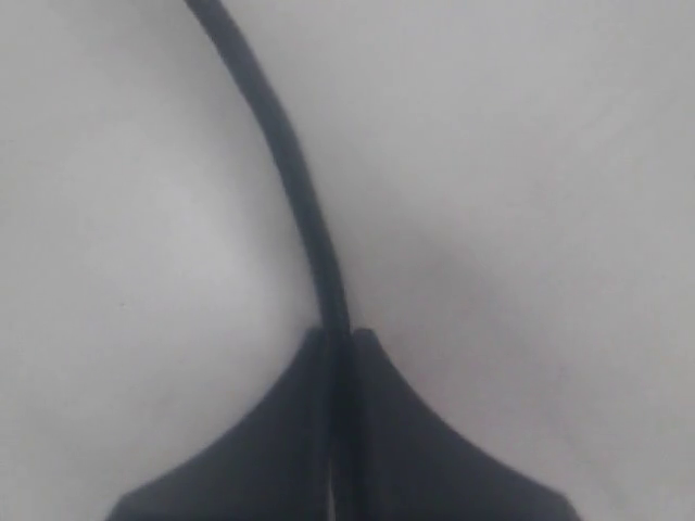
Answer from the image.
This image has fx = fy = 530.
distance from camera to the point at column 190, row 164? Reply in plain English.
In camera coordinates, the point at column 190, row 164 has a depth of 13 centimetres.
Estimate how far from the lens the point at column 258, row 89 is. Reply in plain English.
The camera is separated from the point at column 258, row 89 by 13 centimetres.
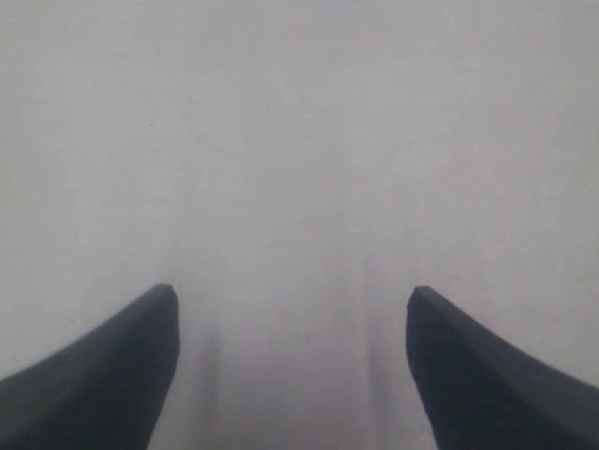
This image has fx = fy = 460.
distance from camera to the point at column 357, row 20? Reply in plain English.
In camera coordinates, the point at column 357, row 20 has a depth of 26 centimetres.
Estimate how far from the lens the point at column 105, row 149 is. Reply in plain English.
The camera is separated from the point at column 105, row 149 by 22 centimetres.
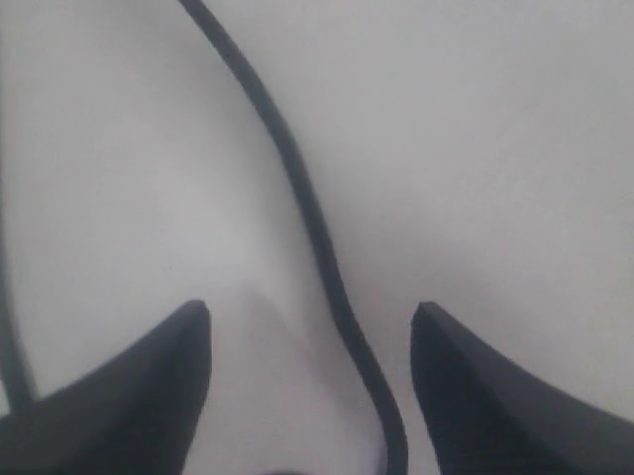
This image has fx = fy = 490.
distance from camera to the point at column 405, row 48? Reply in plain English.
In camera coordinates, the point at column 405, row 48 has a depth of 17 centimetres.
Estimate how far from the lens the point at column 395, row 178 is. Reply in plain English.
The camera is separated from the point at column 395, row 178 by 17 centimetres.
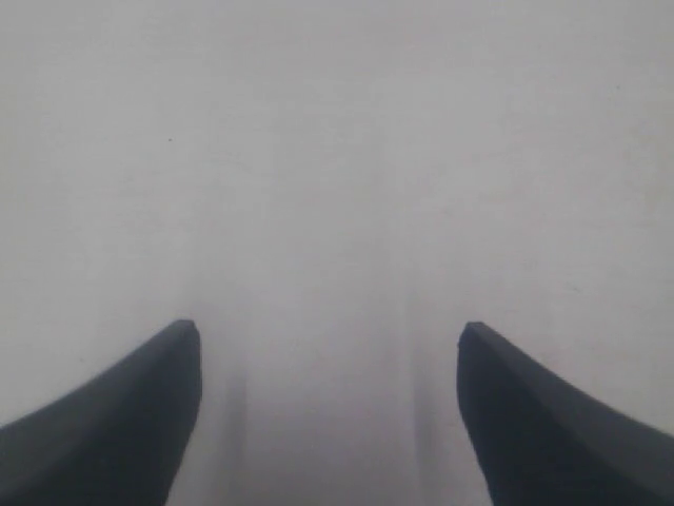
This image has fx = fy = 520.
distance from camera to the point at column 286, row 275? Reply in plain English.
In camera coordinates, the point at column 286, row 275 has a depth of 21 centimetres.
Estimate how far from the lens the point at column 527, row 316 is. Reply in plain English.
The camera is separated from the point at column 527, row 316 by 21 centimetres.
